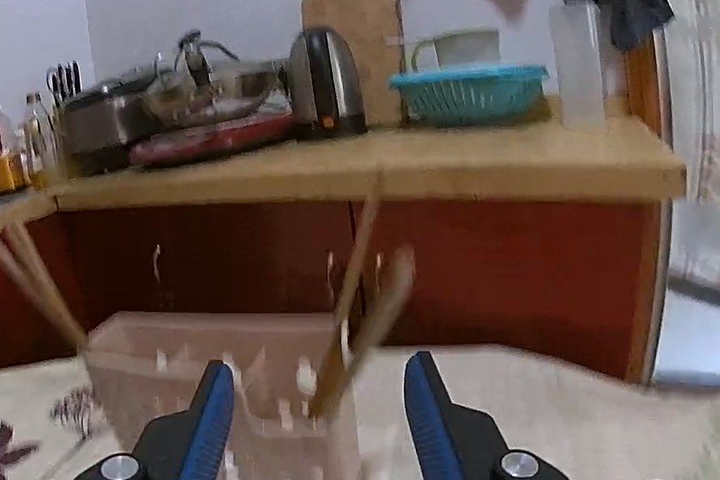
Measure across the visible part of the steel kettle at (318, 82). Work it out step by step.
Actual span ≈ 13.9 cm
Edges: (288, 87), (358, 77)
Apparent span = √((358 − 288)² + (87 − 77)²) = 71 px
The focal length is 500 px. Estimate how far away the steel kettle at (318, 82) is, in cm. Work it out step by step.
Distance from the camera = focal length × actual span ÷ apparent span = 500 × 13.9 ÷ 71 = 97.9 cm
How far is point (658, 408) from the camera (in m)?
0.346
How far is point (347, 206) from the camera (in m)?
0.637
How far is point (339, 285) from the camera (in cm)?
68.4
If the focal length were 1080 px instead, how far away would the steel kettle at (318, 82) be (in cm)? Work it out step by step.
Distance from the camera = focal length × actual span ÷ apparent span = 1080 × 13.9 ÷ 71 = 211.4 cm
